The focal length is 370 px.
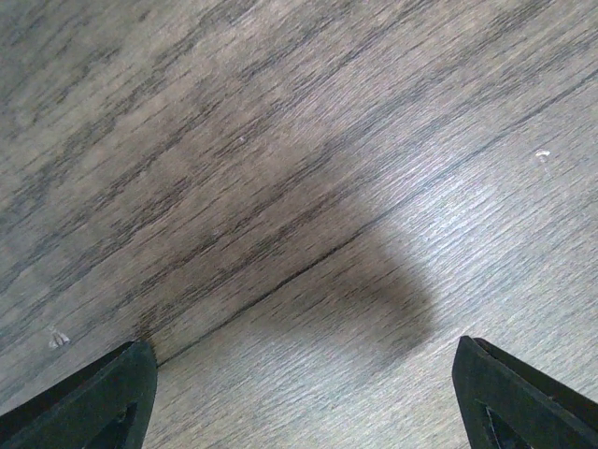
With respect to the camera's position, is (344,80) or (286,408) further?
(286,408)

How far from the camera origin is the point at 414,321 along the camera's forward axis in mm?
105

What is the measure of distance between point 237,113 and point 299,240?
3.4cm

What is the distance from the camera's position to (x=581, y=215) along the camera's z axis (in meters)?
0.10

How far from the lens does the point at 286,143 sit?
0.09m

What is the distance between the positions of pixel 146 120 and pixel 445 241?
0.08 metres

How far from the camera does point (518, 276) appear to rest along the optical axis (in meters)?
0.11

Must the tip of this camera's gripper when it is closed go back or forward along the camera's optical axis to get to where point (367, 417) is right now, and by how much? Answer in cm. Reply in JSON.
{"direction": "forward", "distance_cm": 1.9}

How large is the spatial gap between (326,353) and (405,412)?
1.43 inches

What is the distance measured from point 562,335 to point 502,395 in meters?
0.06

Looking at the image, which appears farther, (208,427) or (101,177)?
(208,427)

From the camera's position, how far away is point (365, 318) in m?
0.10

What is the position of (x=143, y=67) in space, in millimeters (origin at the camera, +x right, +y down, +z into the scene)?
(-34, -34, 77)

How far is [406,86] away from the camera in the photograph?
0.09 metres

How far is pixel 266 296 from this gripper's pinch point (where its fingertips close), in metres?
0.02

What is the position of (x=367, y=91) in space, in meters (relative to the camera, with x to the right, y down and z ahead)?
(0.015, -0.032, 0.085)

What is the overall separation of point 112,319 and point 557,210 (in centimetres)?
12.3

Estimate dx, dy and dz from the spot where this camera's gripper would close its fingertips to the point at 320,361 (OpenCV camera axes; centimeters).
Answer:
(0.4, 0.4, 1.0)

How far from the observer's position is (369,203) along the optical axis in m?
0.09

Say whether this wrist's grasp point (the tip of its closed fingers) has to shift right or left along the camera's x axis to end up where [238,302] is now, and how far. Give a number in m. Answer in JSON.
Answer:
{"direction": "left", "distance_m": 0.017}

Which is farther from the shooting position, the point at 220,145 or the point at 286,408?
the point at 286,408

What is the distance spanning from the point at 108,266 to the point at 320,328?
0.06 metres

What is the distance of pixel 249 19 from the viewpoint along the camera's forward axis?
7.7cm

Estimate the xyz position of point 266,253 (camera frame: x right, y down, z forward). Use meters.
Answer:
(-0.009, 0.006, 0.093)

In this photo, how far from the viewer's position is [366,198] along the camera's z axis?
0.09m
